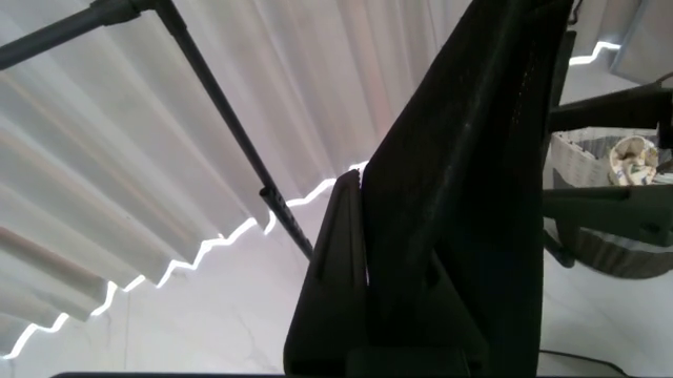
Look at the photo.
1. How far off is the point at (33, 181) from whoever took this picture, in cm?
Its depth is about 103.6cm.
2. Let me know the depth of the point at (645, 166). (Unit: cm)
74.1cm or so.
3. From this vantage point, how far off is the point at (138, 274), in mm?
1499mm or so.
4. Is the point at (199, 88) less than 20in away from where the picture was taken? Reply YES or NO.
NO
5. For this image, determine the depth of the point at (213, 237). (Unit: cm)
Its depth is about 154.5cm.
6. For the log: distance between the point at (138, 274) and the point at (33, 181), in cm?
Around 61.7cm, point to point.
